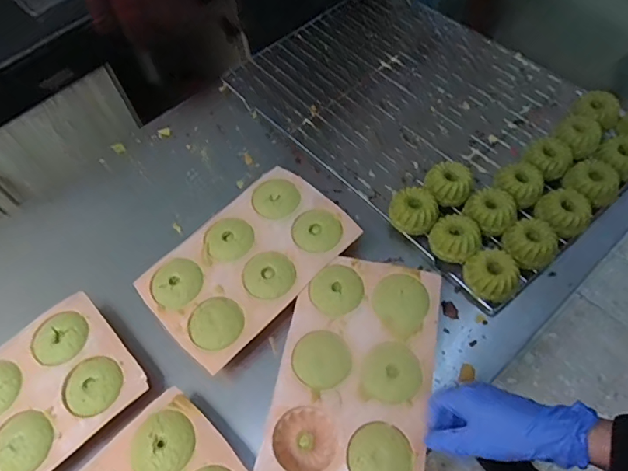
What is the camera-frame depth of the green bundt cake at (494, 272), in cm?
59.9
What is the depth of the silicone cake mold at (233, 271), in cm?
64.6
